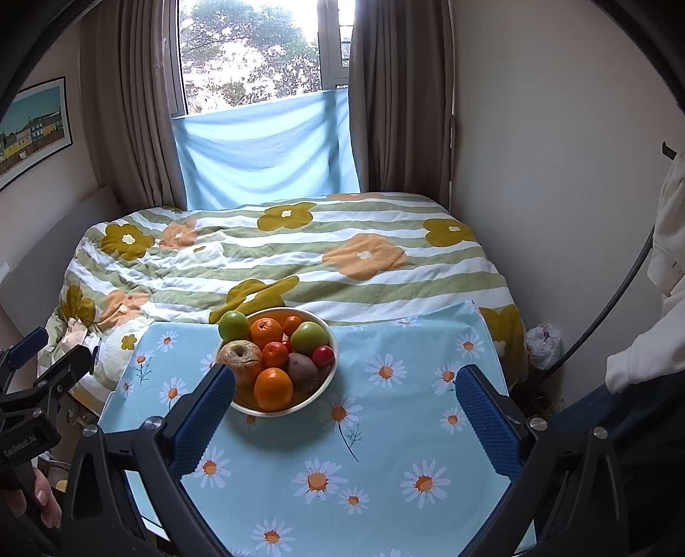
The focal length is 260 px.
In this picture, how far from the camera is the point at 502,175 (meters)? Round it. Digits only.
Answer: 0.86
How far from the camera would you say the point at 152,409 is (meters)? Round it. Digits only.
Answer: 0.33
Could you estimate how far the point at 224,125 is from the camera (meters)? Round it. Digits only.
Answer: 1.22
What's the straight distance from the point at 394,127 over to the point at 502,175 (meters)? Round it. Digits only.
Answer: 0.65
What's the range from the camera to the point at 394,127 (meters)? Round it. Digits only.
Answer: 1.19
